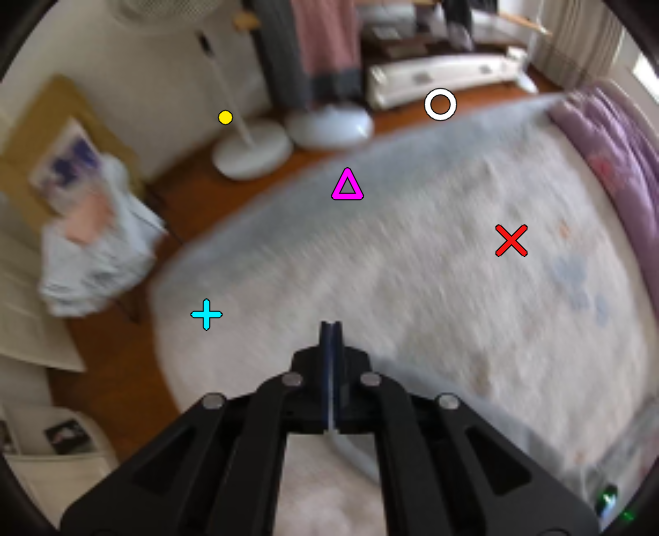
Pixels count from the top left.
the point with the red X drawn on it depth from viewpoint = 313 millimeters
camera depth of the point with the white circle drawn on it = 1264 millimeters
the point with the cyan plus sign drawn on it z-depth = 323 millimeters
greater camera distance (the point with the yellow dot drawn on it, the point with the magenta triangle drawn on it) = The point with the yellow dot drawn on it
